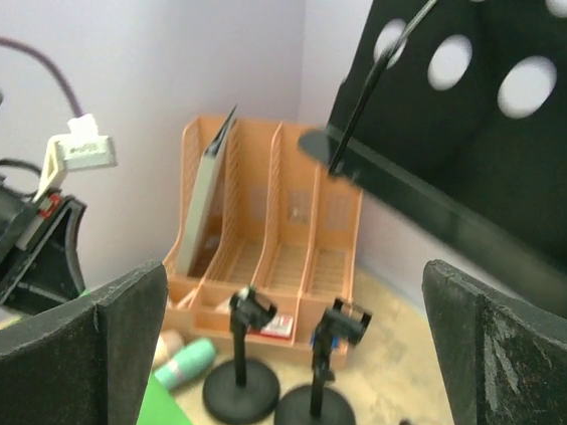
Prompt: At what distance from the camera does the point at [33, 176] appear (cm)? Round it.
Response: The camera is 71 cm from the point at [33, 176].

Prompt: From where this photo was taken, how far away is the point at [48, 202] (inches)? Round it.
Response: 14 in, roughly.

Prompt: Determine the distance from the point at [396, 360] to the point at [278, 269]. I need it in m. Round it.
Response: About 0.29 m.

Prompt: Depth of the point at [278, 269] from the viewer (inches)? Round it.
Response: Maybe 34 in.

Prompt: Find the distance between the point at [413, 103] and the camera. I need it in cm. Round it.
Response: Roughly 23 cm from the viewpoint.

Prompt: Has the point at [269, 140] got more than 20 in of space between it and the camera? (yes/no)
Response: Yes.

